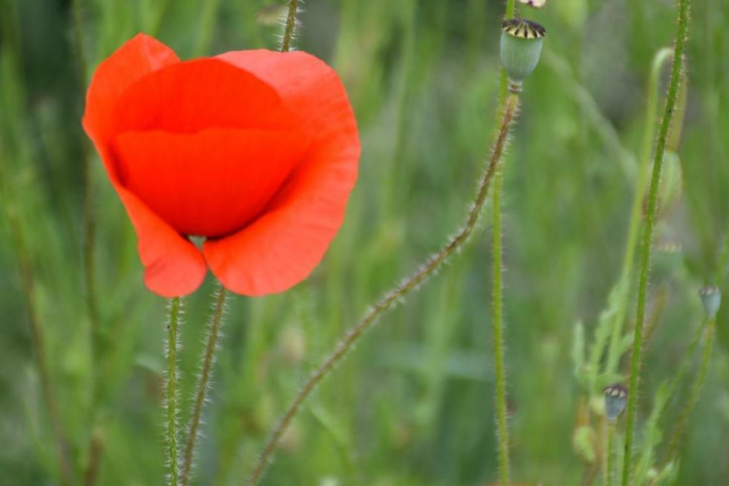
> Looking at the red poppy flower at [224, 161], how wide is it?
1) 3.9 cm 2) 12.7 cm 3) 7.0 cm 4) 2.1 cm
3
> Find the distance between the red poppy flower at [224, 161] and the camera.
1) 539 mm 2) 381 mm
2
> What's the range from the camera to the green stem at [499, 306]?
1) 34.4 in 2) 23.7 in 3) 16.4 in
3
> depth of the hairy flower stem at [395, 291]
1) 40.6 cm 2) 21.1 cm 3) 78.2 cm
1
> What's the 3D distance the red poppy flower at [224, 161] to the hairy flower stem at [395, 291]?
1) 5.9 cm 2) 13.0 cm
1
